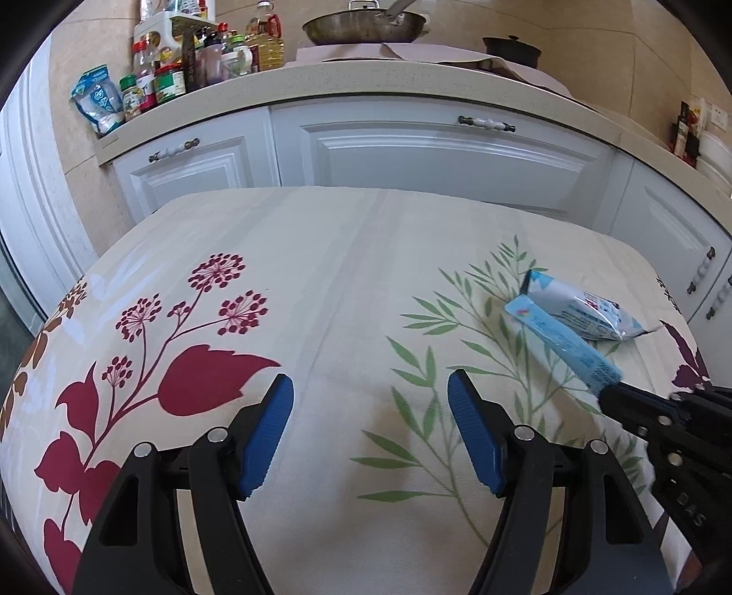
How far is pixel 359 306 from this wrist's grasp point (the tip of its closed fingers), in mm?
65

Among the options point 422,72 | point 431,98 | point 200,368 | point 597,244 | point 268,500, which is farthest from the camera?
point 431,98

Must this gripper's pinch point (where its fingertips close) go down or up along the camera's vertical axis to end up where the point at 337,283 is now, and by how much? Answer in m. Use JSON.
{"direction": "up", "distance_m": 0.052}

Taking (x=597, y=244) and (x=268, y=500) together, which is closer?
(x=268, y=500)

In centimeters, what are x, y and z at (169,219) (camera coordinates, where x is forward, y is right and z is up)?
(31.4, -29.0, 12.7)

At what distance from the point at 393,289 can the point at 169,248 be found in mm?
256

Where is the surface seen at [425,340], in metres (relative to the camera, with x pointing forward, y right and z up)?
(0.164, 0.033, -0.020)

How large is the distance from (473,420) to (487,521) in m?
0.06

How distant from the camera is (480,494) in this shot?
0.10 m

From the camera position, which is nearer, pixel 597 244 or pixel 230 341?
pixel 230 341

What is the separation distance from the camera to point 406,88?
357mm

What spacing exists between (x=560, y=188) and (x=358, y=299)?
625 millimetres

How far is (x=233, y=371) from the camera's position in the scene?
0.15m

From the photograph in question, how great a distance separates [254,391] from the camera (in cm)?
14.1

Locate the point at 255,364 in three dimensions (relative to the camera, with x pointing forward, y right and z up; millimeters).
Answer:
(153, -67, -33)

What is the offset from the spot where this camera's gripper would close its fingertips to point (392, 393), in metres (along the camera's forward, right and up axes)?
(0.010, 0.012, -0.010)

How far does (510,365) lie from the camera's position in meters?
0.15

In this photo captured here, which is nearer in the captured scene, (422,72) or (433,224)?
(433,224)

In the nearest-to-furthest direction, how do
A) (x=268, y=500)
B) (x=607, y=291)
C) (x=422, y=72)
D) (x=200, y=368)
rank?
(x=268, y=500) → (x=200, y=368) → (x=607, y=291) → (x=422, y=72)

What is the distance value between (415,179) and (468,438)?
0.50 metres

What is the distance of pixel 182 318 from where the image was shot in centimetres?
17.9

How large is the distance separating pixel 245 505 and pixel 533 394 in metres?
0.16

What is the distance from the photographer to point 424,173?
1.601 feet

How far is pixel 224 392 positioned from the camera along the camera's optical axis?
139 millimetres

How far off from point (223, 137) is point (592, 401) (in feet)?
1.96

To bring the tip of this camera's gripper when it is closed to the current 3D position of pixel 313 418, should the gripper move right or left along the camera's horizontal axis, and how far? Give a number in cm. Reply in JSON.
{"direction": "left", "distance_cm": 2.8}

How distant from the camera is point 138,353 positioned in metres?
0.15
